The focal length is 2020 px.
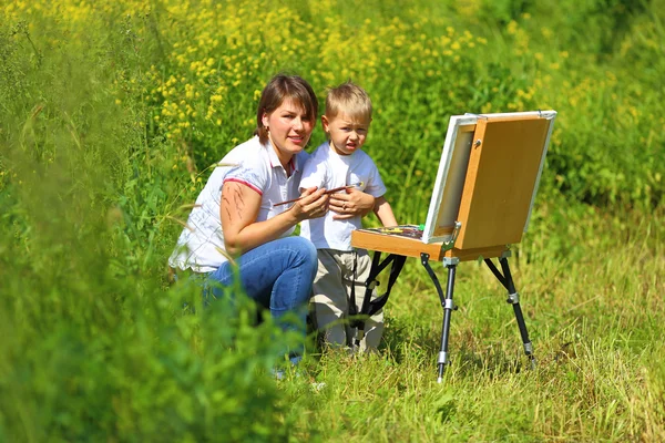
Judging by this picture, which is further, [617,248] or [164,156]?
[617,248]

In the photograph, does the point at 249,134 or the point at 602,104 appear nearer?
the point at 249,134

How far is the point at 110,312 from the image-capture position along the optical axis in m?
5.45

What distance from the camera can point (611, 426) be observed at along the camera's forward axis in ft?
23.9

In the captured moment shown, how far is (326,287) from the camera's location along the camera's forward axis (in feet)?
27.5

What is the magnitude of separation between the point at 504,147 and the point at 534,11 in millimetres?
10982

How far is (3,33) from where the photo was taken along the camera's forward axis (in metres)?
8.07

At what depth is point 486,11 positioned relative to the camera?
18234mm

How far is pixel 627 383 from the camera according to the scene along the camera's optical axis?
7855 mm

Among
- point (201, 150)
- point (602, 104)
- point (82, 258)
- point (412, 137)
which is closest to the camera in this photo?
point (82, 258)

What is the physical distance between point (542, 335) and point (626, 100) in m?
5.11

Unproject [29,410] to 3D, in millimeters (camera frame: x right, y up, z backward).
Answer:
(-682, -425, -4535)

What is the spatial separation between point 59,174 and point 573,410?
2.45m

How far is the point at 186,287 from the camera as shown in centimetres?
582

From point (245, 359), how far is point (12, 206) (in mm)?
1332

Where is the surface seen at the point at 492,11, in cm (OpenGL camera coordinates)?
(144, 189, -1816)

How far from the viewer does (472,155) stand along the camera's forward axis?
742 cm

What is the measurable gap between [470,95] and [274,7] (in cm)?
135

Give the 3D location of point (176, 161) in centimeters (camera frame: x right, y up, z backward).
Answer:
(-68, 27, -886)

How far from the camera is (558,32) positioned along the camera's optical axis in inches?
695

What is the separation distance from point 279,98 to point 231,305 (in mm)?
1343

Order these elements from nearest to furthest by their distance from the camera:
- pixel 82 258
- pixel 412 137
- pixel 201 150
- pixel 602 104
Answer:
pixel 82 258
pixel 201 150
pixel 412 137
pixel 602 104

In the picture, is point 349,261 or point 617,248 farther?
point 617,248
